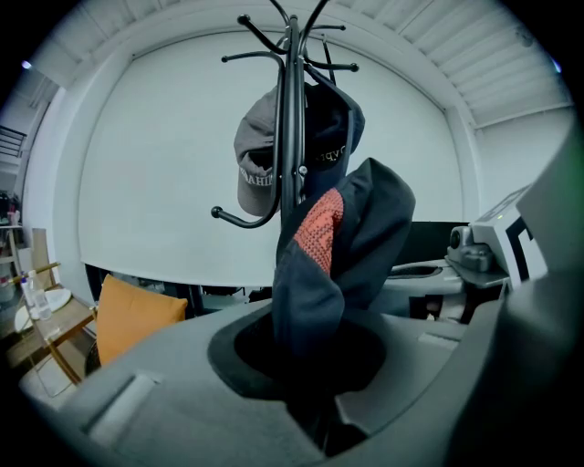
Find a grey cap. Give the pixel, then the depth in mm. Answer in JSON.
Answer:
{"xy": [255, 165], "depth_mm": 207}

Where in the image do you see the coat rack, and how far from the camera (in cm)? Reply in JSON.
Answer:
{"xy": [292, 109], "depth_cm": 16.3}

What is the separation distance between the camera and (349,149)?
144 mm

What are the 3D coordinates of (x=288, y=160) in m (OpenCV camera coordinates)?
(-0.005, -0.094, 0.169)

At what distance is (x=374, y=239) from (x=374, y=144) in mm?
833

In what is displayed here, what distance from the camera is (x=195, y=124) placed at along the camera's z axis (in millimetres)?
462

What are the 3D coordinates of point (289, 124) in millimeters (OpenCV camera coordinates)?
(-4, -152, 166)

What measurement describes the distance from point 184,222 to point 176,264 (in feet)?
0.632

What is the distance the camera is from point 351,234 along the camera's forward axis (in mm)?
89

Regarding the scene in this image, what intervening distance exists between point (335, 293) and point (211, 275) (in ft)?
1.988

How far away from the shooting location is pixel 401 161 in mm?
670

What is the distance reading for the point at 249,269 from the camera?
1.808 feet

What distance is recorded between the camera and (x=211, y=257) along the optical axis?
521 mm

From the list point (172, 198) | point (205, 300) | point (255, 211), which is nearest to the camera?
point (255, 211)

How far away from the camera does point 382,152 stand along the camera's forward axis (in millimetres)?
639

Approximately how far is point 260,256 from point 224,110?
70.1cm

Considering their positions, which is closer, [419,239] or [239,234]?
[419,239]

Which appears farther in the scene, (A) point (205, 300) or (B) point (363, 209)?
(A) point (205, 300)

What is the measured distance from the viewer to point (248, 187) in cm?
26.1
